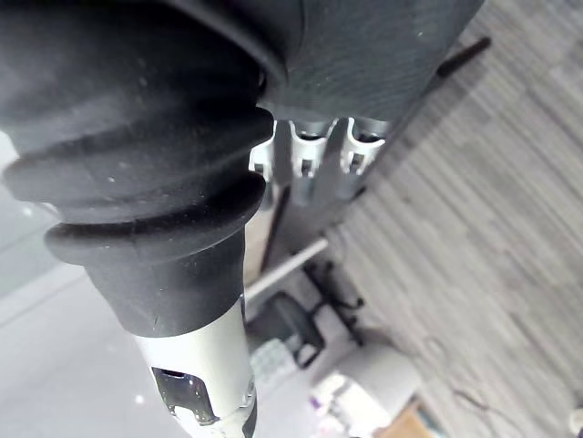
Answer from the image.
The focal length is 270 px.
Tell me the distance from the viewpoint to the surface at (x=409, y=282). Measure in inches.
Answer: 56.7 in
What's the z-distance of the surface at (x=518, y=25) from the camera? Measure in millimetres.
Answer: 546 mm
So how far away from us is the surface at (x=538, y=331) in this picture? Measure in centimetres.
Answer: 92.6 cm
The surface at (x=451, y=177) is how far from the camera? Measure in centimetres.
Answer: 88.5 cm
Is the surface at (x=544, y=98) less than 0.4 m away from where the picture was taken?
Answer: Nope
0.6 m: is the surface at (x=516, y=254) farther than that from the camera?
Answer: Yep
